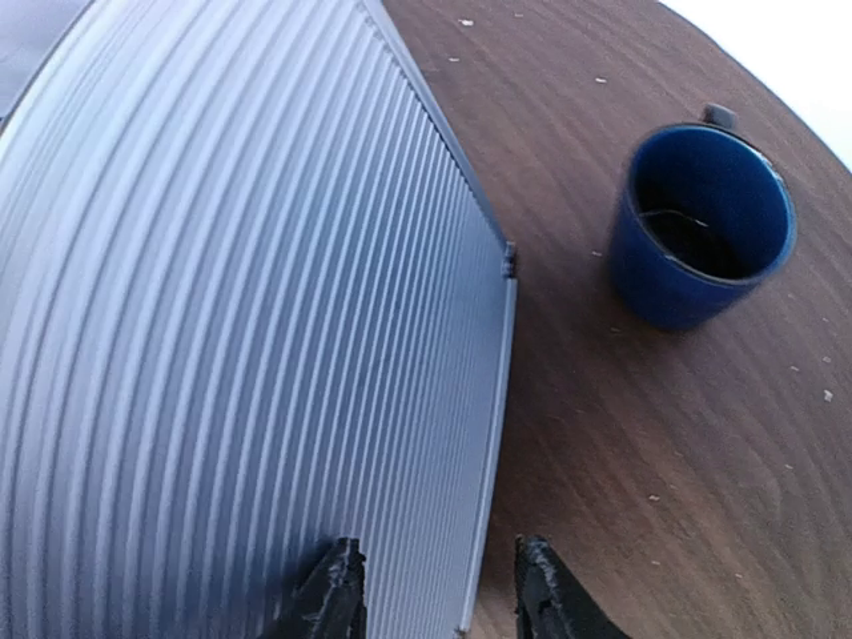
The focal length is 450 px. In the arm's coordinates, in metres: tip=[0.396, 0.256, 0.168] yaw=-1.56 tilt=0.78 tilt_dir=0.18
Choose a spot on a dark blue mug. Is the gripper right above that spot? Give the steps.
Dark blue mug: at (706, 222)
Going straight down, the gripper lands at: (480, 516)
Gap right in the image ≈ 0.146 m
Gap up in the image ≈ 0.152 m
Image right, in the arm's axes = (cos(yaw), sin(yaw)) = (cos(-1.56), sin(-1.56)) = (0.011, -1.000)
Image up, in the arm's axes = (-sin(yaw), cos(yaw)) = (1.000, 0.011)
Move = gap right × image right + gap up × image up = 0.146 × (0.011, -1.000) + 0.152 × (1.000, 0.011) = (0.154, -0.144) m
New position = tip + move = (0.396, 0.256) + (0.154, -0.144) = (0.550, 0.112) m
Length of the move = √(0.154² + (-0.144)²) = 0.211 m
Lined up (within 0.02 m)? 0.211 ≥ 0.02, so no
